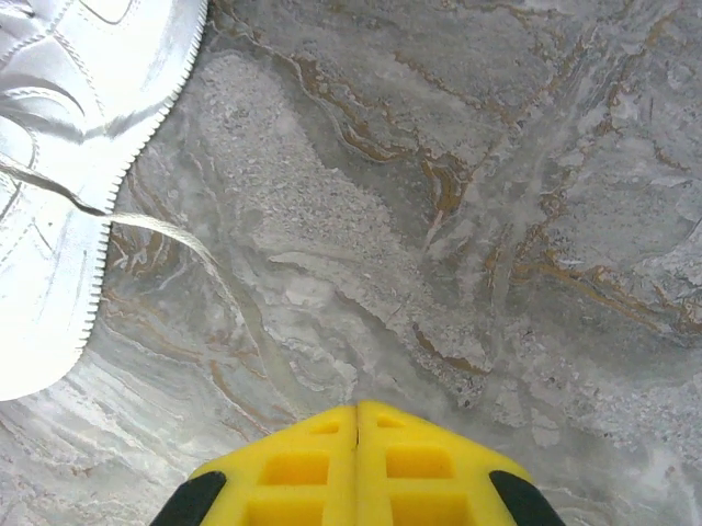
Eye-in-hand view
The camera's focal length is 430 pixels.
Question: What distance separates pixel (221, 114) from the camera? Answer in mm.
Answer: 242 millimetres

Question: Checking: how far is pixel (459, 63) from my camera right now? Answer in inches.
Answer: 9 inches

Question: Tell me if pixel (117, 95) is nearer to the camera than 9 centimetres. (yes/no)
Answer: no

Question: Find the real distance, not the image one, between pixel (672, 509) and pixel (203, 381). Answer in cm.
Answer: 22 centimetres

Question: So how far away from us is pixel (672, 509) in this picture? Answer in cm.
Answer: 17 centimetres

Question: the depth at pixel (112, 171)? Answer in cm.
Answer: 22 centimetres

